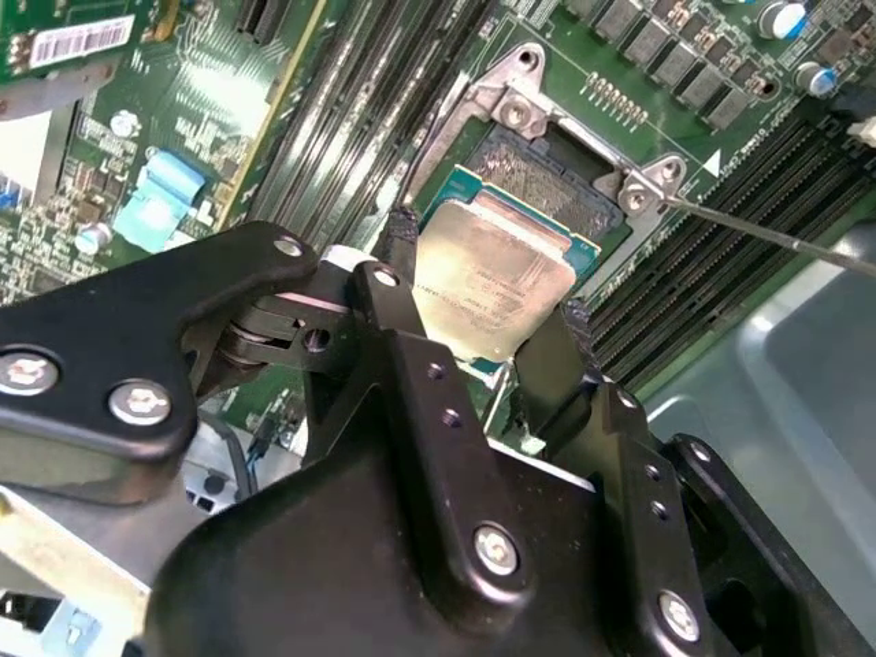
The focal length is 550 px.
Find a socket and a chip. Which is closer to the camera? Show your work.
Socket: at (542, 170), depth ≈ 16.6 cm
Chip: at (494, 266), depth ≈ 14.1 cm
Depths: 14.1 < 16.6
Answer: chip
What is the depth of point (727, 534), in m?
0.097
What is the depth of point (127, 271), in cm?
7.8
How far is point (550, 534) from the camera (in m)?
0.078
